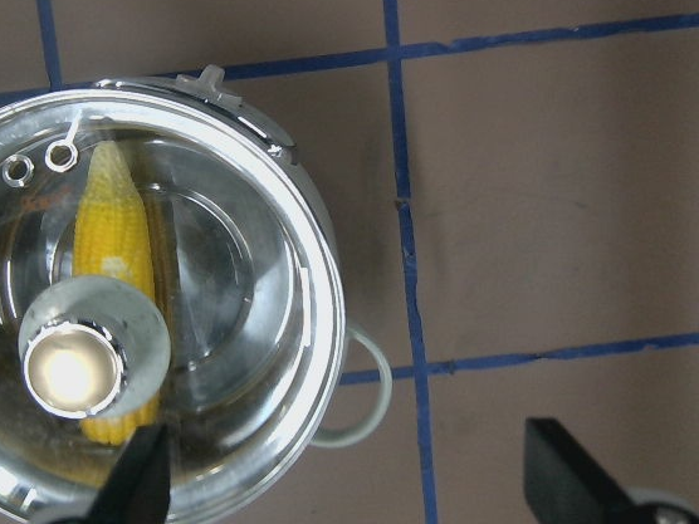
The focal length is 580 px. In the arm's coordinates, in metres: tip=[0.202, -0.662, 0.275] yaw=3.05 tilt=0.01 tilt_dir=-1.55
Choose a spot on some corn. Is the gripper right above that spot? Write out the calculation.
Corn: at (111, 235)
Spot straight below the gripper: (323, 309)
Error right in the image ~ -0.123 m
Error up in the image ~ 0.037 m
Image right, in the arm's axes = (cos(yaw), sin(yaw)) = (cos(3.05), sin(3.05)) = (-0.996, 0.091)
Image up, in the arm's axes = (-sin(yaw), cos(yaw)) = (-0.091, -0.996)
Move = error right * image right + error up * image up = -0.123 * (-0.996, 0.091) + 0.037 * (-0.091, -0.996) = (0.119, -0.048) m
Target = tip + move = (0.202, -0.662) + (0.119, -0.048) = (0.321, -0.710) m
Length of the move = sqrt(0.119**2 + (-0.048)**2) = 0.128 m
Lined up (within 0.02 m)? 0.128 >= 0.02, so no
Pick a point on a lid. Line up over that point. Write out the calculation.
Lid: at (13, 215)
Spot straight below the gripper: (323, 309)
Error right in the image ~ -0.190 m
Error up in the image ~ 0.049 m
Image right, in the arm's axes = (cos(yaw), sin(yaw)) = (cos(3.05), sin(3.05)) = (-0.996, 0.091)
Image up, in the arm's axes = (-sin(yaw), cos(yaw)) = (-0.091, -0.996)
Move = error right * image right + error up * image up = -0.190 * (-0.996, 0.091) + 0.049 * (-0.091, -0.996) = (0.185, -0.066) m
Target = tip + move = (0.202, -0.662) + (0.185, -0.066) = (0.387, -0.728) m
Length of the move = sqrt(0.185**2 + (-0.066)**2) = 0.196 m
Lined up to begin with (within 0.02 m)? 0.196 >= 0.02, so no
